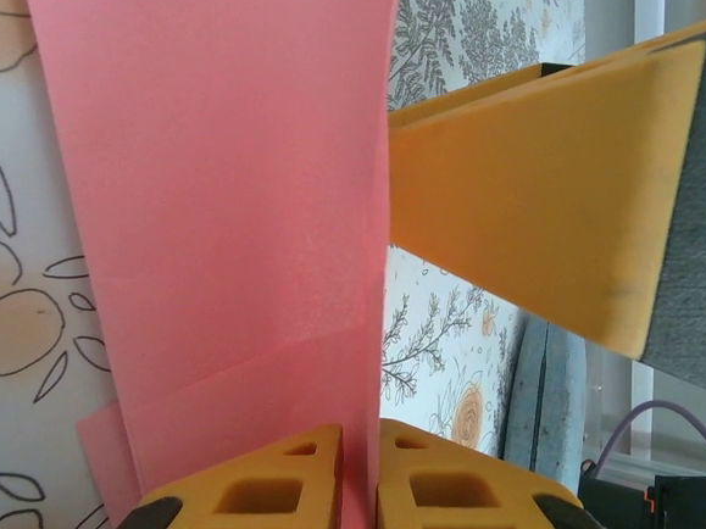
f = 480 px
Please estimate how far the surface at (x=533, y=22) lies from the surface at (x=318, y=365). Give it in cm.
I get 28 cm.

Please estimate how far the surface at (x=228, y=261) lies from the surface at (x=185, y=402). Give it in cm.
I get 3 cm.

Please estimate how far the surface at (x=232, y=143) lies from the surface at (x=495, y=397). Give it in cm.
I get 22 cm.

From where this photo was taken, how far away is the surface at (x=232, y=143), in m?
It's 0.09 m away.

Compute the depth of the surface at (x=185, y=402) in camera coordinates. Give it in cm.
Estimated at 9 cm.

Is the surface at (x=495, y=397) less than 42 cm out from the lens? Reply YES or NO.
YES

